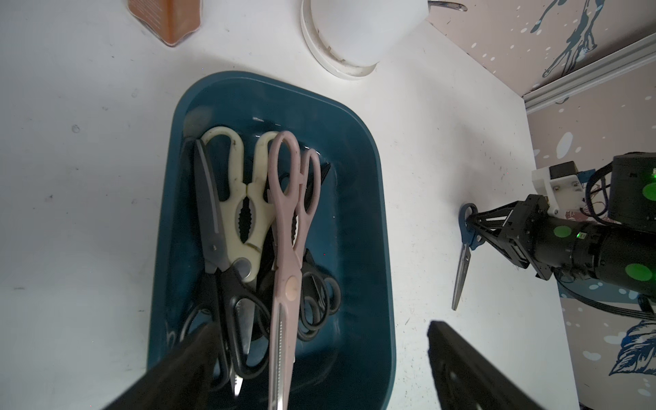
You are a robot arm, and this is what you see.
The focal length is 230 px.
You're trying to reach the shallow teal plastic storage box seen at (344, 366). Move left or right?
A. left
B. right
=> B.
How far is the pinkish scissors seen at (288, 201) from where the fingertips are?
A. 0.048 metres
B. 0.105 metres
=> B.
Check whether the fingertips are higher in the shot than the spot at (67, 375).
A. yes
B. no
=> A.
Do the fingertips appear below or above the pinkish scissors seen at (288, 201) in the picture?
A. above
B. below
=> B.
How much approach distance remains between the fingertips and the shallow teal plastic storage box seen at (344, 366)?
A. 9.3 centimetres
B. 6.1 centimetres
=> B.
